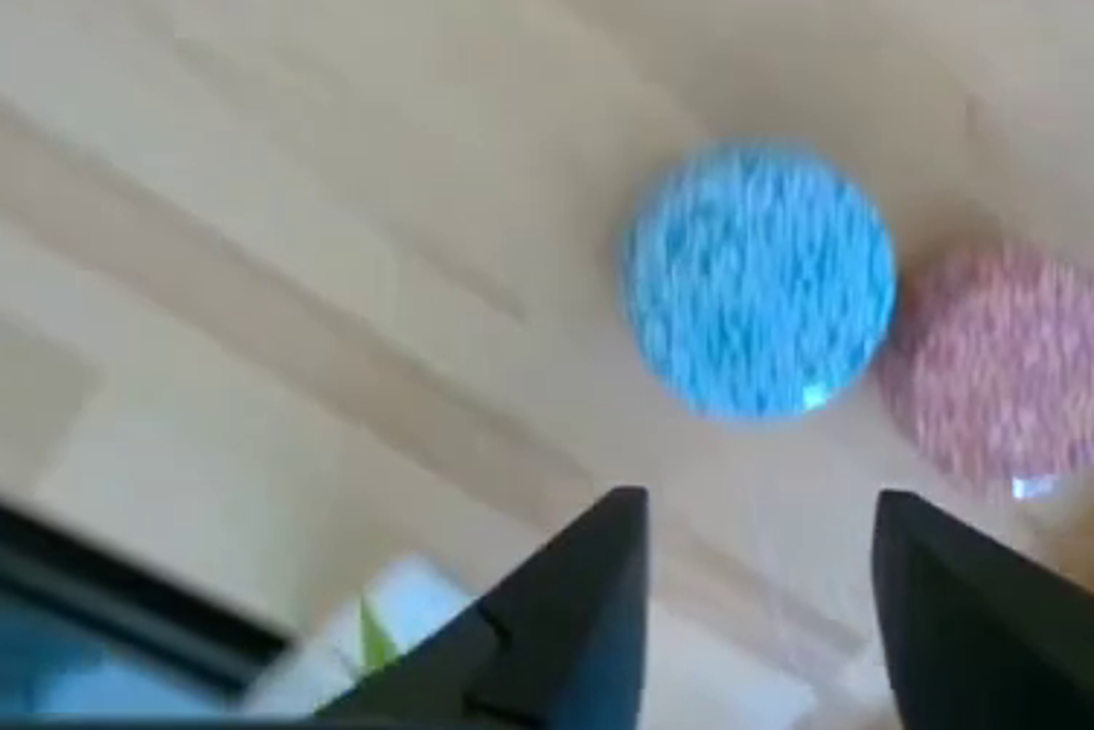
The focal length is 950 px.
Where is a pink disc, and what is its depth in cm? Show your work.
Position in the image: (1016, 362)
Endpoints: (957, 477), (1063, 263)
Span in pixels = √((1063 - 957)² + (477 - 263)²) = 239 px
Actual span ≈ 5.7 cm
Distance = focal length × actual span / span in pixels = 950 × 5.7 / 239 = 22.7 cm
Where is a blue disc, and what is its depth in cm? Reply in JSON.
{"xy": [763, 280], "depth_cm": 20.6}
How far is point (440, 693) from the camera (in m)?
0.061
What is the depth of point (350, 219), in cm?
22.7
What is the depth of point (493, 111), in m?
0.223
